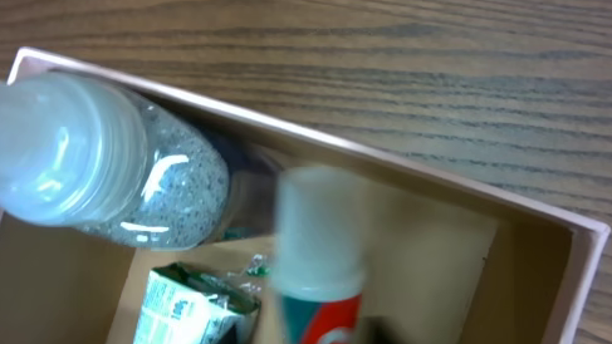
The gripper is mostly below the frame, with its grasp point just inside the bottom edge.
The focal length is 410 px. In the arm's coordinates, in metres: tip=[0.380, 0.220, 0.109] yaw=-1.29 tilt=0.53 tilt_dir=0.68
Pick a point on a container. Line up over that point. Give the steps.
Container: at (484, 263)
Spot straight below the gripper: (348, 272)
Gap right in the picture ≈ 0.064 m
Gap up in the picture ≈ 0.006 m
Picture right, in the arm's axes = (cos(yaw), sin(yaw)) = (cos(-1.29), sin(-1.29)) = (0.277, -0.961)
Picture up, in the arm's axes = (-sin(yaw), cos(yaw)) = (0.961, 0.277)
Move = gap right * picture right + gap up * picture up = 0.064 * (0.277, -0.961) + 0.006 * (0.961, 0.277) = (0.023, -0.060) m
Target = tip + move = (0.380, 0.220) + (0.023, -0.060) = (0.403, 0.160) m
Length of the move = sqrt(0.023^2 + (-0.060)^2) = 0.064 m
Lined up already (within 0.02 m)? 0.064 >= 0.02, so no
